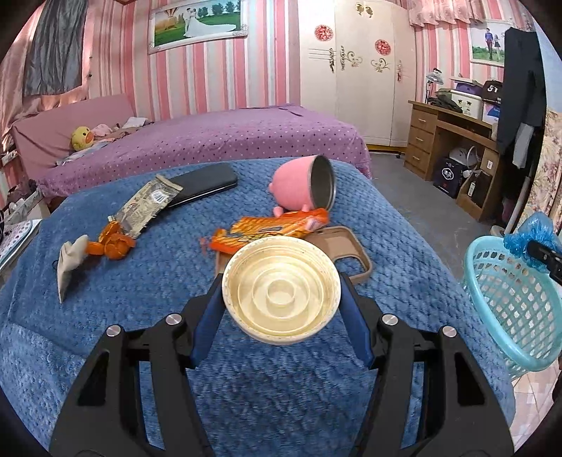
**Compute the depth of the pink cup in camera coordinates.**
0.259 metres

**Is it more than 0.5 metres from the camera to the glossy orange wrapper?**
No

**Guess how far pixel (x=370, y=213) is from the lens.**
0.276 metres

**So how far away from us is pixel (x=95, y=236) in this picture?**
0.249 metres

